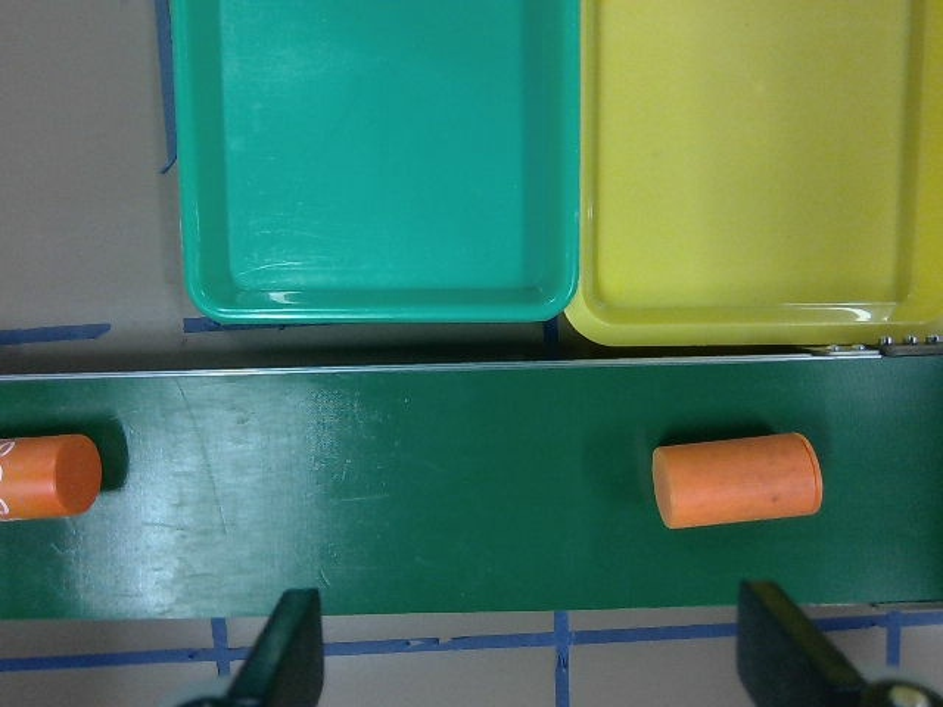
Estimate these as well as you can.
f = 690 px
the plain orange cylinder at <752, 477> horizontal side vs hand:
right
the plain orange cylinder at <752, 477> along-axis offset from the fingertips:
221 millimetres
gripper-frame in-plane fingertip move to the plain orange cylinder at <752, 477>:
right: 143 millimetres; down: 36 millimetres
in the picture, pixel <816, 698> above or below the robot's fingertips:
below
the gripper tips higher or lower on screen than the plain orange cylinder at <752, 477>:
lower
